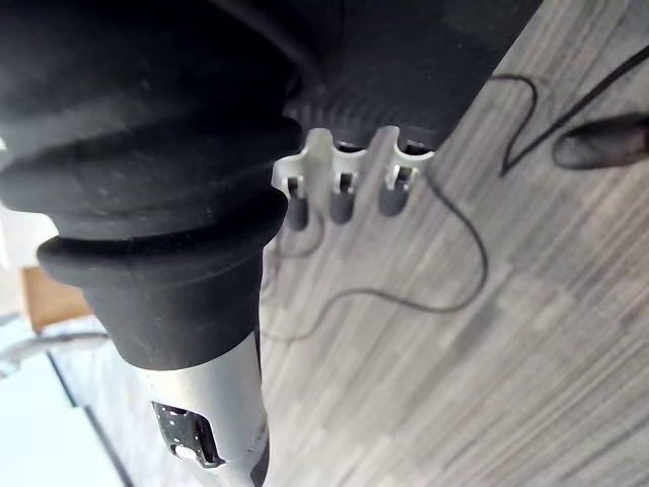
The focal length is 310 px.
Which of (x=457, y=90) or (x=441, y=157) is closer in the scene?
(x=457, y=90)

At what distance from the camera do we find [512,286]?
21.43 inches

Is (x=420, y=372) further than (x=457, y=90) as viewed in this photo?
Yes

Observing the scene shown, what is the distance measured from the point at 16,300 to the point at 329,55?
1.727 m

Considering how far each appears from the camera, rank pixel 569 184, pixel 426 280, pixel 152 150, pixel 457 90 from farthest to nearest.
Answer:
1. pixel 426 280
2. pixel 569 184
3. pixel 457 90
4. pixel 152 150

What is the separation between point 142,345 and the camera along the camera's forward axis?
63 millimetres

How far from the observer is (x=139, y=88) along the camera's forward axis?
0.042 m

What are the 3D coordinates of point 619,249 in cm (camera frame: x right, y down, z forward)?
(46.1, -1.2, 45.5)

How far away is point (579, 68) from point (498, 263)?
12.48 inches

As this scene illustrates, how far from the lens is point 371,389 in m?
0.765

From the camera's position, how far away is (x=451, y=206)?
0.576 meters

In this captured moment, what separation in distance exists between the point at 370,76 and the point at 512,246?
569 mm

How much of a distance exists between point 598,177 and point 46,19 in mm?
637

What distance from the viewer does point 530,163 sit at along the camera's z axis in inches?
19.64

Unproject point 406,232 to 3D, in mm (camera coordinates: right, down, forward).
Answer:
(189, -50, 636)

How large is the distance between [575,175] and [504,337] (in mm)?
298

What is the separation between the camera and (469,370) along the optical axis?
0.613 metres

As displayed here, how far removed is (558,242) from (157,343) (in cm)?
61.4

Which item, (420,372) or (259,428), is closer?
(259,428)

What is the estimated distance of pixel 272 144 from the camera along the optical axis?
0.198 feet

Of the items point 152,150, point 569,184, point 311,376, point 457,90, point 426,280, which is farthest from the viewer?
point 311,376

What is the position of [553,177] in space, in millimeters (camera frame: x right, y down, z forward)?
(383, -129, 488)

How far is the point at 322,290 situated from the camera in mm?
799
